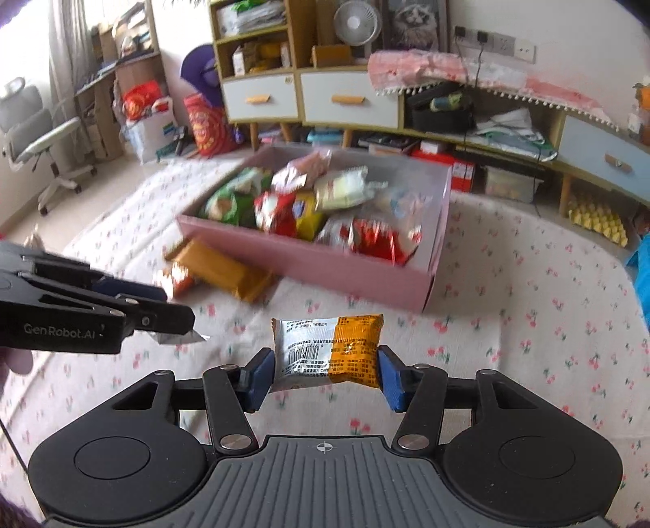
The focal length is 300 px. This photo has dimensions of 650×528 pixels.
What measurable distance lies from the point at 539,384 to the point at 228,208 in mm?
325

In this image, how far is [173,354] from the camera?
0.726 feet

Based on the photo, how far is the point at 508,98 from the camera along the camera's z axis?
0.724m

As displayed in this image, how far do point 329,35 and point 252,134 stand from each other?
56.9 cm

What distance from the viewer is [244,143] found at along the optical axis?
4.809ft

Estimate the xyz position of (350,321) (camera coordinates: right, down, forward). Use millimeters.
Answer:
(12, 20, 148)

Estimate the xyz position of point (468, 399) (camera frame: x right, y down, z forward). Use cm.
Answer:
(4.2, 3.5, 7.8)

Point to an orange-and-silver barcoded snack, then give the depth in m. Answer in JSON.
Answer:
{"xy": [328, 349], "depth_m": 0.139}

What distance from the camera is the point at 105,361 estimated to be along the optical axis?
0.217 metres

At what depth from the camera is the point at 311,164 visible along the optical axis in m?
0.340

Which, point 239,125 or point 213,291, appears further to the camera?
point 239,125

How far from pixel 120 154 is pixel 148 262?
232.8 centimetres

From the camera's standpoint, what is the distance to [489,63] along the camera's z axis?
26.99 inches

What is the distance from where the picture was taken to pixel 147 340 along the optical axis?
9.17 inches

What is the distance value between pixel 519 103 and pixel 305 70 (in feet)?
2.474

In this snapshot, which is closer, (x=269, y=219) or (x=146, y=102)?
(x=269, y=219)

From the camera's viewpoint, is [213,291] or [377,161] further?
[377,161]

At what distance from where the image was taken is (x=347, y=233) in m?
0.253
